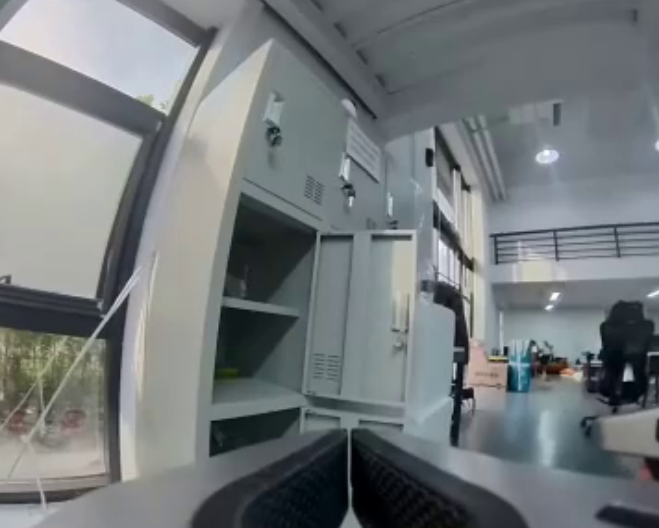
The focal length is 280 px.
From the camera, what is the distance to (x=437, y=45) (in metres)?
1.508

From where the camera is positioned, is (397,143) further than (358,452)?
Yes

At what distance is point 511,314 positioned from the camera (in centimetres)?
503.6

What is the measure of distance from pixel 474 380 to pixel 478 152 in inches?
170.63

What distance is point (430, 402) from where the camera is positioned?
45.95 inches

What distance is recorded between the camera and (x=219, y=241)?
1.685 ft

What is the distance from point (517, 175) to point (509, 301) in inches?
108.69

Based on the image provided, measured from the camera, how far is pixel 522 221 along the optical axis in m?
5.251

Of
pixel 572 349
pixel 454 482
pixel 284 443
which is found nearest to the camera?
pixel 454 482

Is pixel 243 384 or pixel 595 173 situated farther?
pixel 595 173

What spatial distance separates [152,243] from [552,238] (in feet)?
21.503

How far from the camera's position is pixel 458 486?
5.5 cm

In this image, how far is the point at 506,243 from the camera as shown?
5.398 metres

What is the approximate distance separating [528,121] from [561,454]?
5086 millimetres

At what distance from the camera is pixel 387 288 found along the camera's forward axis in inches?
25.83

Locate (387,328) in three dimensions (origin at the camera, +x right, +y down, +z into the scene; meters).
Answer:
(0.136, 0.151, 0.630)

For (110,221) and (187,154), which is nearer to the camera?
(187,154)

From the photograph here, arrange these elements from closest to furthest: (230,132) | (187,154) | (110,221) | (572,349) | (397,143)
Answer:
1. (230,132)
2. (187,154)
3. (110,221)
4. (397,143)
5. (572,349)

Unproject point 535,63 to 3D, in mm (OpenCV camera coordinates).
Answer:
(1242, -1276, 1294)

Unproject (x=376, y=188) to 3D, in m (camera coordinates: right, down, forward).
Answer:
(0.171, -0.281, 1.005)

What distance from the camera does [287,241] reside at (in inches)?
32.90

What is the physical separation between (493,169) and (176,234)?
6.205 metres

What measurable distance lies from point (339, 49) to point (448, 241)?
3.604 meters
